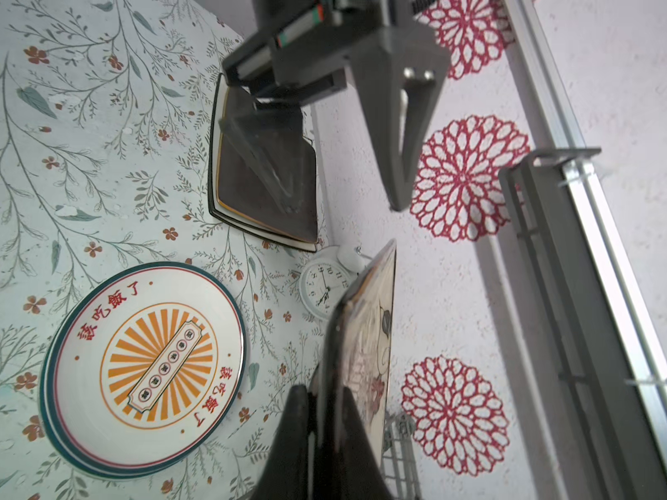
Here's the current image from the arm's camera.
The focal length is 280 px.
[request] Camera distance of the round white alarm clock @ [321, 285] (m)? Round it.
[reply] 0.47 m
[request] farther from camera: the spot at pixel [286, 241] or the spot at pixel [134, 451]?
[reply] The spot at pixel [286, 241]
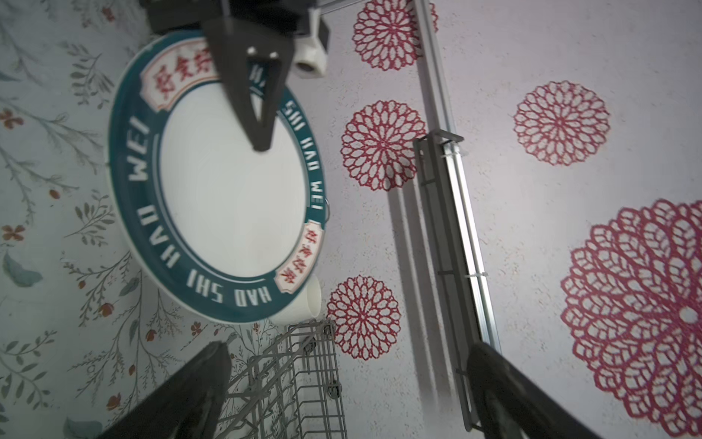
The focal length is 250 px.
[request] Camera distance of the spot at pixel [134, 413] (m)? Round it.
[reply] 0.06 m
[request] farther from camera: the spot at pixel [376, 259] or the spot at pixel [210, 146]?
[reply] The spot at pixel [376, 259]
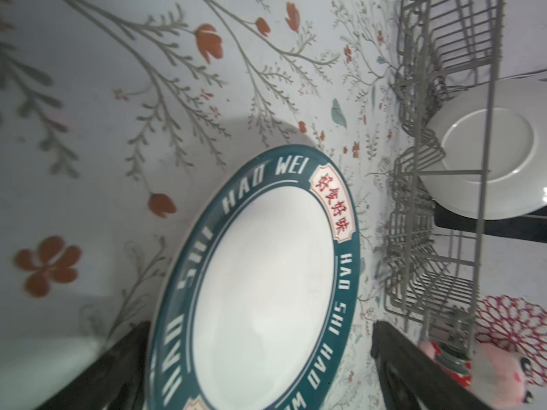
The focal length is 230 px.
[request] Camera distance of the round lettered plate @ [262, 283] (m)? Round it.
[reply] 0.13 m
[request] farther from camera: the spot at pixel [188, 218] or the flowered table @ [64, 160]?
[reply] The spot at pixel [188, 218]
